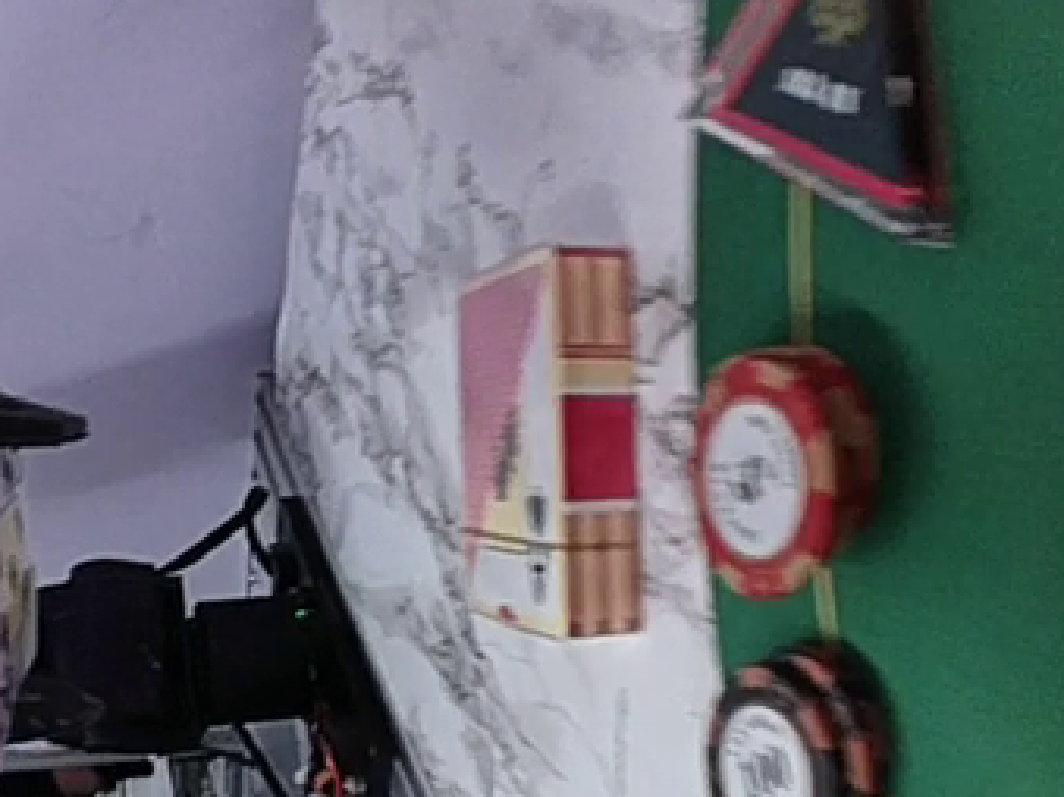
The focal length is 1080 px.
Query: What size is the box at (544, 321) along its longest edge? Round it. Tell me briefly.
Result: Best guess, 9 cm.
Query: What's the distance from my viewpoint to the box at (544, 321)? Round it. Tell me briefly.
Result: About 24 cm.
